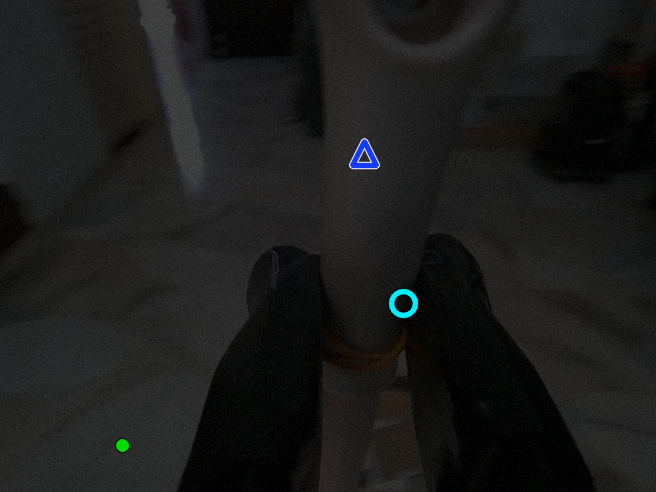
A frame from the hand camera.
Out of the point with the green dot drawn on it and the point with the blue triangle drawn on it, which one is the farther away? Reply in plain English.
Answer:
The point with the green dot drawn on it lies farther out.
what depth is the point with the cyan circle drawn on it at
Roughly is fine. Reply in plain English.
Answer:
9 cm from the camera.
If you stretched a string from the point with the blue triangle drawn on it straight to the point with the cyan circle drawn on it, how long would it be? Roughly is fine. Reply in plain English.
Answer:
Just about 3 cm.
